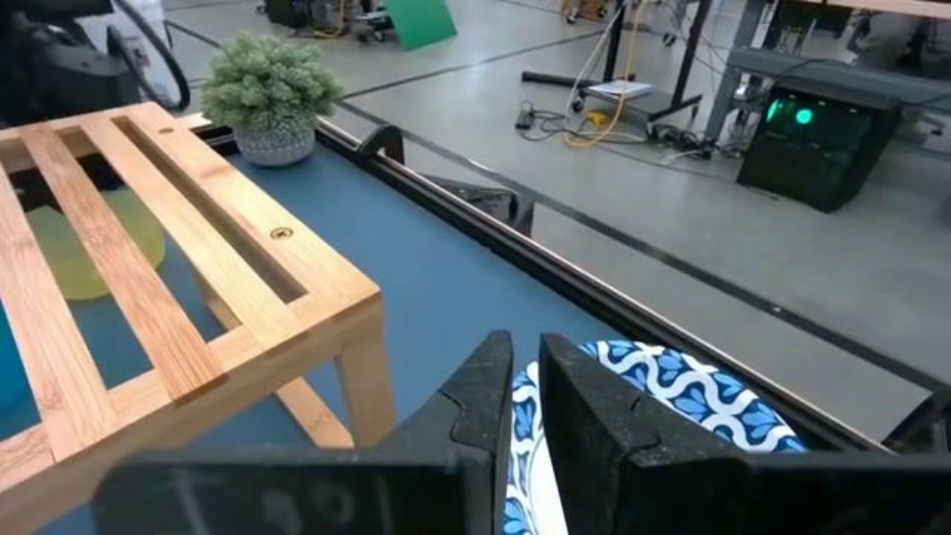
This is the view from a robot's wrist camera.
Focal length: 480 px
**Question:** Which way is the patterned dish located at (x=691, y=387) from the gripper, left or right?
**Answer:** right

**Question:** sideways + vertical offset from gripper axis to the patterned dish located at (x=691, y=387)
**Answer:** 5.0 inches right, 5.1 inches down

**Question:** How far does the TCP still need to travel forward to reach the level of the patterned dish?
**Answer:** 6.9 inches

